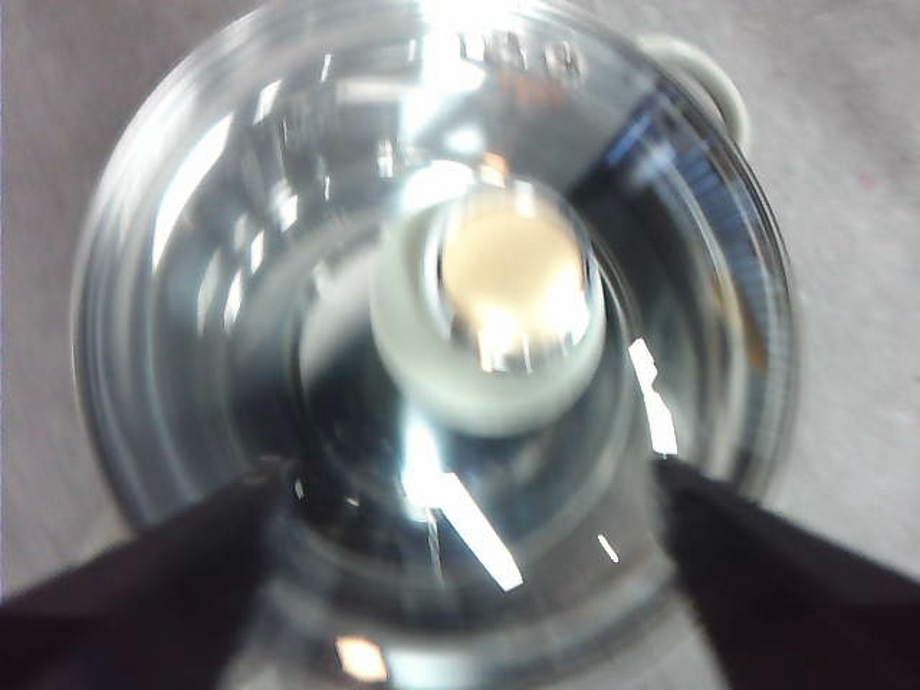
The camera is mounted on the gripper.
Prompt: how far forward along the gripper's axis is the knob at [490, 308] relative to the finger tips
Response: 5.2 centimeters.

Prompt: How far laterally do the gripper fingers have to travel to be aligned with the knob at [490, 308]?
Response: Roughly 0.4 centimeters to the right.

Prompt: Forward gap along the gripper's axis between gripper tips and the lid at [229, 288]?
Response: 13.3 centimeters from the fingertips.

Prompt: In the image seen by the wrist camera, must the arm shift upward or downward to aim at the knob at [490, 308]?
Response: It's up.

Prompt: Camera view: the lid at [229, 288] left or right of the gripper?
Response: That's left.

